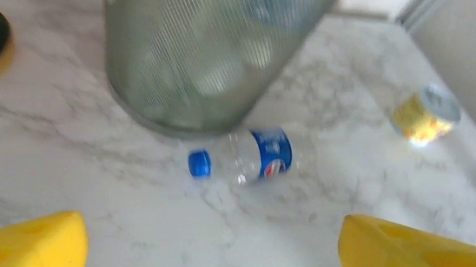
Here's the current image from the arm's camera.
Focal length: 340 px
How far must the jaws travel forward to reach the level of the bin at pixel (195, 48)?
In the gripper's forward direction, the gap from the tips to the bin at pixel (195, 48) measures 21.9 cm.

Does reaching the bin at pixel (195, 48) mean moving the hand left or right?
The side of the gripper that the bin at pixel (195, 48) is on is the left.

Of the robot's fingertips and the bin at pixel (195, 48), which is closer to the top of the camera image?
The bin at pixel (195, 48) is closer to the top edge than the robot's fingertips.

